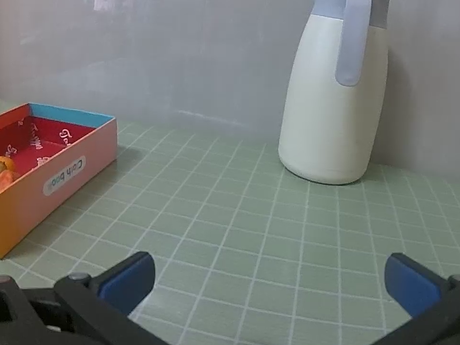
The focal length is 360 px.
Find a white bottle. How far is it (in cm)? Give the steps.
Pixel: (320, 152)
Endpoints: (292, 68), (384, 87)
Size in the image = sqrt((384 - 292)^2 + (87 - 68)^2) = 94 px
Physical size: about 11.8 cm
Depth = focal length * physical size / size in the image = 360 * 11.8 / 94 = 45.2 cm
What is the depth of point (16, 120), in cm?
40.7
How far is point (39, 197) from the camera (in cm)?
28.8
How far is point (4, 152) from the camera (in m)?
0.39
